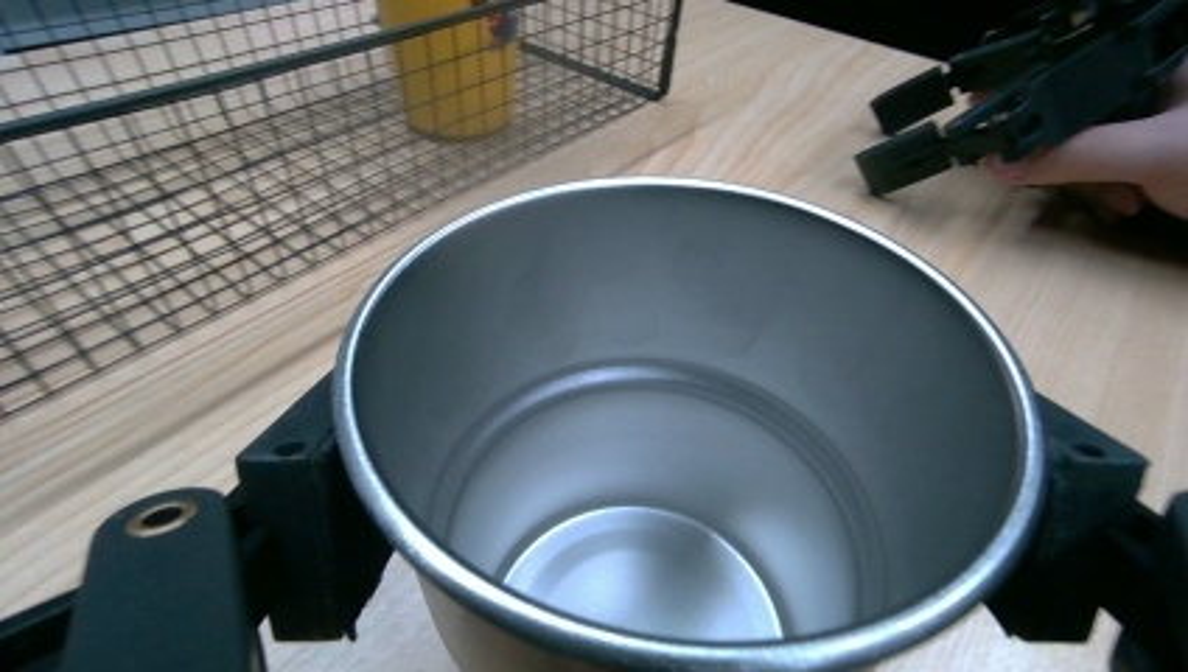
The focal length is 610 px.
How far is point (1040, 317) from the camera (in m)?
0.250
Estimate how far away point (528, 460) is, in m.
0.111
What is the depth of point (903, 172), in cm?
29.3
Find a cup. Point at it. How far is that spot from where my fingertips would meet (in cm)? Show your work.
Where the fingertips would meet: at (645, 376), depth ≈ 11.4 cm
Cup: at (687, 449), depth ≈ 11.9 cm
Ahead = object depth - fingertip depth = 11.9 - 11.4 = 0.5 cm
Right of the fingertips ≈ 0.9 cm
Down from the fingertips ≈ 1.5 cm
Total distance = √(ahead² + right² + down²) = √(0.5² + 0.9² + 1.5²) = 1.8 cm
